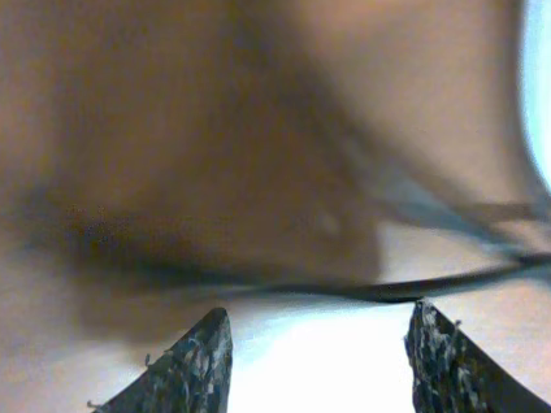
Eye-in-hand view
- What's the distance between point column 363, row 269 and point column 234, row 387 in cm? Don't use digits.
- Five centimetres
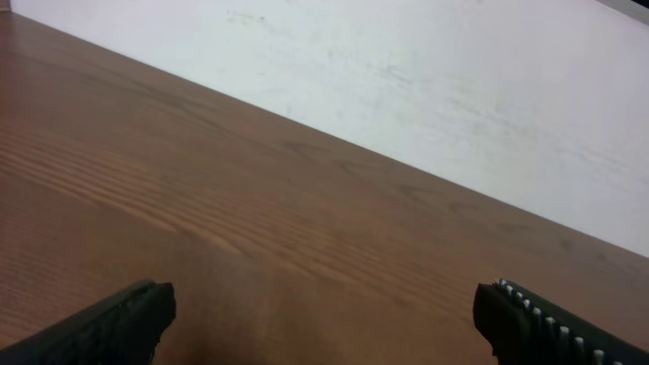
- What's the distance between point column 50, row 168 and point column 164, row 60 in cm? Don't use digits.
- Thirty-four centimetres
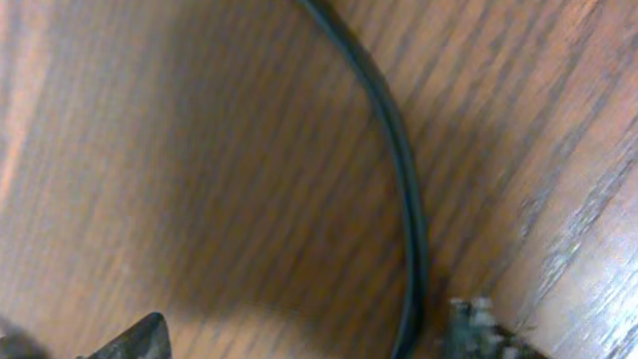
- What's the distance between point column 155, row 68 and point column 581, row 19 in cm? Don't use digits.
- Ten centimetres
